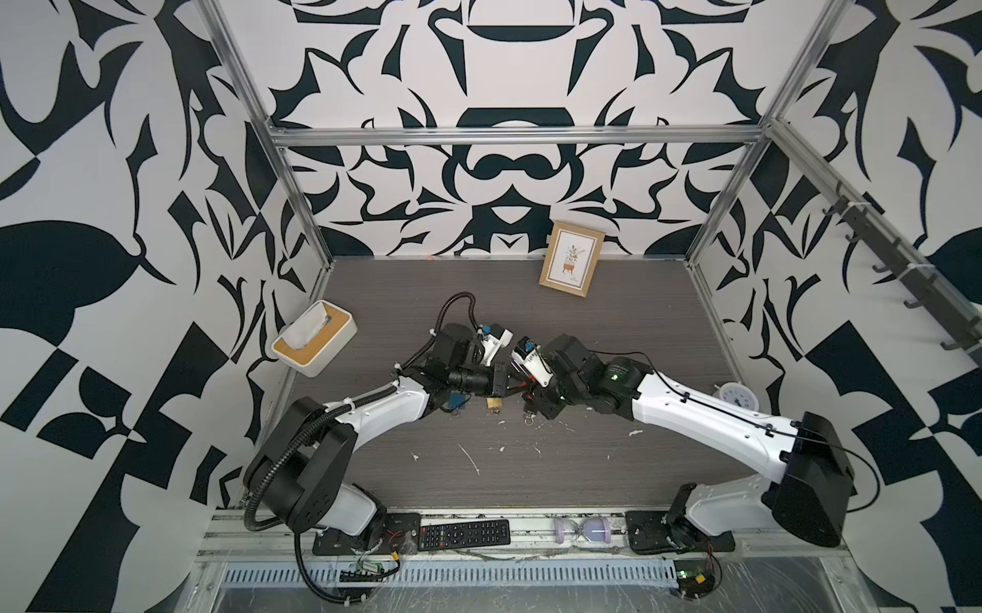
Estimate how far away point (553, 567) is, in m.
0.72
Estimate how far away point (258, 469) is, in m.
0.45
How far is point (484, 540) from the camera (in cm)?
72.8
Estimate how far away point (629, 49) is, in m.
0.82
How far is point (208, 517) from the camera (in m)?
0.77
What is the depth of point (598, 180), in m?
1.08
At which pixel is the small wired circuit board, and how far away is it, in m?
(371, 571), 0.712 m
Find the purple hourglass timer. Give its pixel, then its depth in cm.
(598, 529), 73.4 cm
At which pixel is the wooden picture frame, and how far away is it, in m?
(573, 257), 1.116 m
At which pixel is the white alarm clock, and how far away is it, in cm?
(739, 393), 92.4 cm
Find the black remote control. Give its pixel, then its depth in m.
(449, 536), 0.738 m
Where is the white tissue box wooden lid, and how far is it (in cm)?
(305, 346), 97.3 cm
